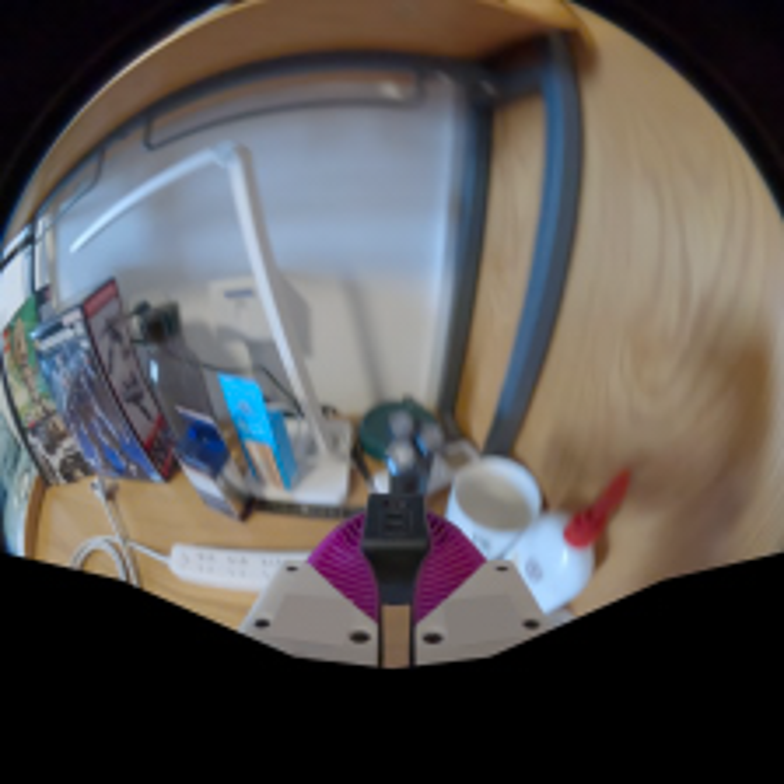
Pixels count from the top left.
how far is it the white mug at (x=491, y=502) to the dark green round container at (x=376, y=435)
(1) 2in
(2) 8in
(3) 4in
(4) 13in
2

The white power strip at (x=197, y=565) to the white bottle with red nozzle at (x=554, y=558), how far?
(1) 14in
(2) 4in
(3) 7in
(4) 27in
1

